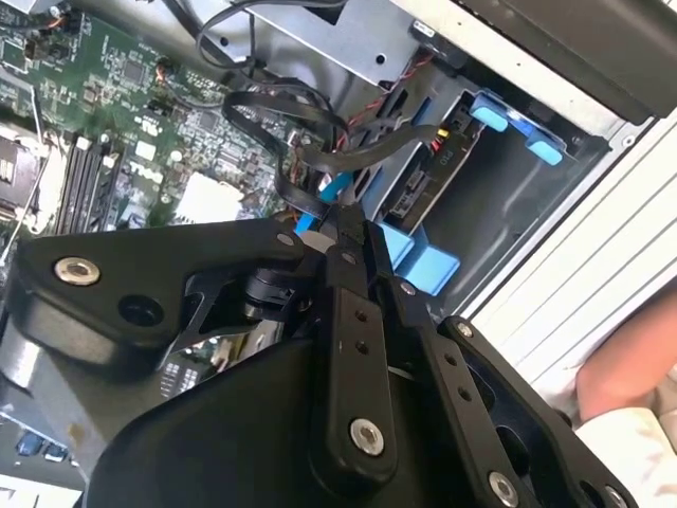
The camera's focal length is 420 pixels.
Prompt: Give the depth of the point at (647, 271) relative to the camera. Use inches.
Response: 17 inches.

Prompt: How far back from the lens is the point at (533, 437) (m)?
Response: 0.09 meters.

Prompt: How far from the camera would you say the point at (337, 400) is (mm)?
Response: 68 millimeters.

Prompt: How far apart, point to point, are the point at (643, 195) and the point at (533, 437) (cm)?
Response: 38 centimeters.

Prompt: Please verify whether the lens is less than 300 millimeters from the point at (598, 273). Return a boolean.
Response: False

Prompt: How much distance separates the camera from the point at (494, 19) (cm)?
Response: 15 centimeters.

